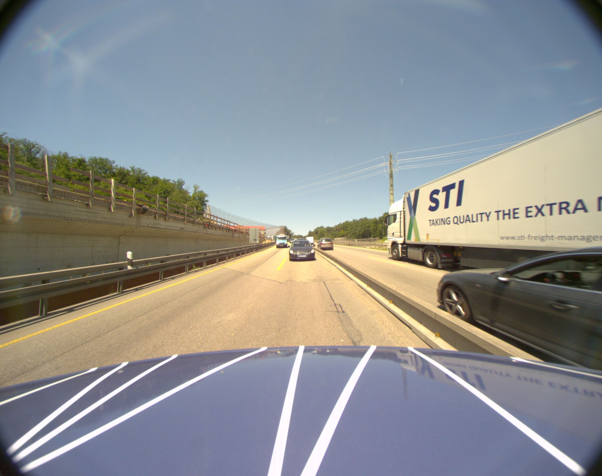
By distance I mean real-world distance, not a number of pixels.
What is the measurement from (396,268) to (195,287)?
9.46 metres

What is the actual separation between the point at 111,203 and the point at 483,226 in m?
16.0

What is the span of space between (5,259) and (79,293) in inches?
228

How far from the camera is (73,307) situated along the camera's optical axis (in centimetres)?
591

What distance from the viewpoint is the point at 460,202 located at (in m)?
7.79

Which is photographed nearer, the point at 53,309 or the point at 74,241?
the point at 53,309

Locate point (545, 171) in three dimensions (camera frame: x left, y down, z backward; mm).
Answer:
(-5817, -1643, -5052)

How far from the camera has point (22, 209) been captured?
24.1 ft

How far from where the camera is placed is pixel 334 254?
20982 mm

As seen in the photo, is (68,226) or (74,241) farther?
(74,241)

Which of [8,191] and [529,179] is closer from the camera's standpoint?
[529,179]

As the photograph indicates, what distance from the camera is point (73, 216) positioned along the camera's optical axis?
902cm

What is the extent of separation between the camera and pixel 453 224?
8.13m

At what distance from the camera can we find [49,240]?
8.98m

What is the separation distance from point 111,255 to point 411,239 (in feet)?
55.1

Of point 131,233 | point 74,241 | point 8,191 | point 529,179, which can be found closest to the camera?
point 529,179

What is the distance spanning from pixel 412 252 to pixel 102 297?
13.3 metres

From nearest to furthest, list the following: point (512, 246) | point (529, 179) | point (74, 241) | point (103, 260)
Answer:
point (529, 179)
point (512, 246)
point (74, 241)
point (103, 260)

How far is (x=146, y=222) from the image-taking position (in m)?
13.4

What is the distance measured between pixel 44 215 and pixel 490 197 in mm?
15601

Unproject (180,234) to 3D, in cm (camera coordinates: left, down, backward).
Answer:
(1030, -49, -1791)

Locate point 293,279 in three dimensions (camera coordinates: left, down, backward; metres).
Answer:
(0.36, 1.61, -8.68)

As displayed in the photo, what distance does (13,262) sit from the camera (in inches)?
310
